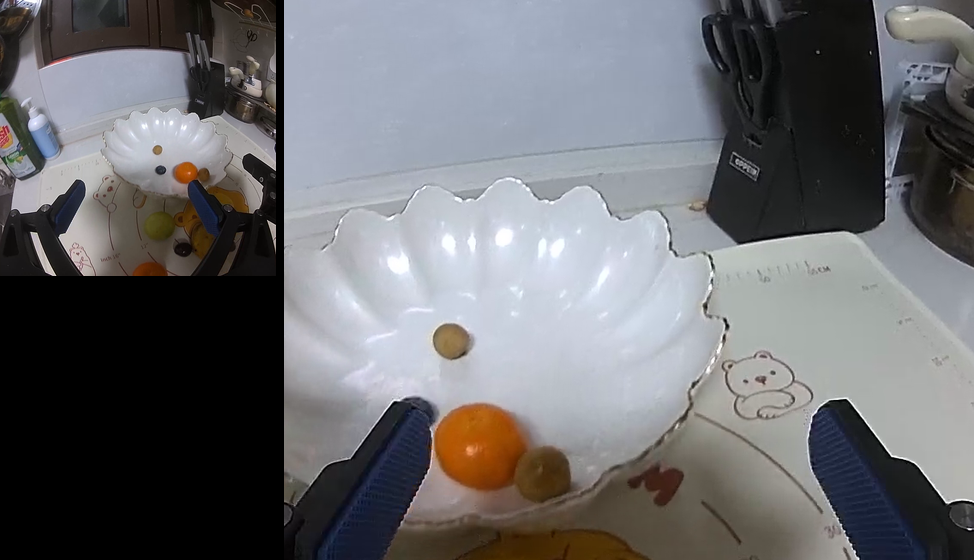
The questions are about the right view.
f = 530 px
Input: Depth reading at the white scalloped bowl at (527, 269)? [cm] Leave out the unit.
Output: 38.1
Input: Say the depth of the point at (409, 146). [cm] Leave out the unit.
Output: 42.1
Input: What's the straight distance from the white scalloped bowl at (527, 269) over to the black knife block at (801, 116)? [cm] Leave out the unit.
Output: 24.4
